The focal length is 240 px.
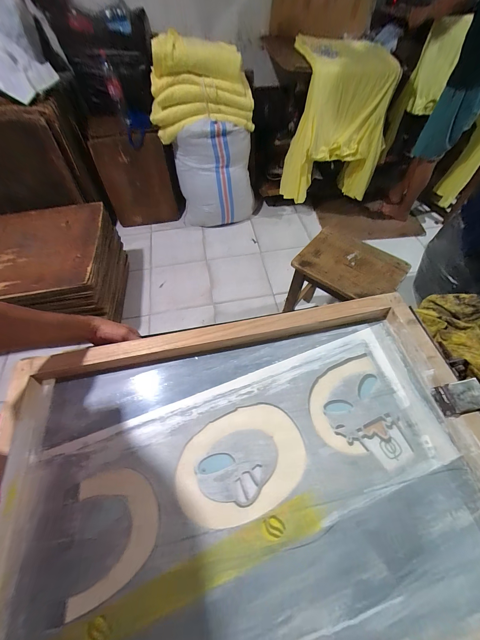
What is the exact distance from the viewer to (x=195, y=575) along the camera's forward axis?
36.9 cm

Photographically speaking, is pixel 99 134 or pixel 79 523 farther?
pixel 99 134

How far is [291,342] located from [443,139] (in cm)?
193.0

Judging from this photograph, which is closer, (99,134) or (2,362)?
(2,362)

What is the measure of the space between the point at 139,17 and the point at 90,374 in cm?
184.3

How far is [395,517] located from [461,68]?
204.8 cm

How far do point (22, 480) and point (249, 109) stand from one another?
186.1cm

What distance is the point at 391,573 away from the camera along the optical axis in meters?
0.367

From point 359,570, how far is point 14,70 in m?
2.308

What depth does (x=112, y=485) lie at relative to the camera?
17.00 inches

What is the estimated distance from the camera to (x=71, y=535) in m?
0.397

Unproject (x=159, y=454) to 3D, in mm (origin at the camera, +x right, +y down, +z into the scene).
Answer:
(-151, 251, 454)

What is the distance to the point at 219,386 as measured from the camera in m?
0.516

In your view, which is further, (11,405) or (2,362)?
(2,362)

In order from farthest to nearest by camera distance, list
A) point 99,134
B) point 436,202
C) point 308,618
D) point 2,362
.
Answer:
point 436,202 > point 99,134 > point 2,362 > point 308,618

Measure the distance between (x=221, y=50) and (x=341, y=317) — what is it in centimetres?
146.1

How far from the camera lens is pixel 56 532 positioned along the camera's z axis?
399 mm

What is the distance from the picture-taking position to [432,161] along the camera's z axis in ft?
5.619

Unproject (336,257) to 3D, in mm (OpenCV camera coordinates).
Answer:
(402, -259, 1012)

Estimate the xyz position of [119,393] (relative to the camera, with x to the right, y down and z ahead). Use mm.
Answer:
(-256, 156, 515)

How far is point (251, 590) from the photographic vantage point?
36.0cm

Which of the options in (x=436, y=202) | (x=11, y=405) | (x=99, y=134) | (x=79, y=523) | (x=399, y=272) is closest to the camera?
(x=79, y=523)

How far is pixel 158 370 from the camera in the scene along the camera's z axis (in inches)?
21.22
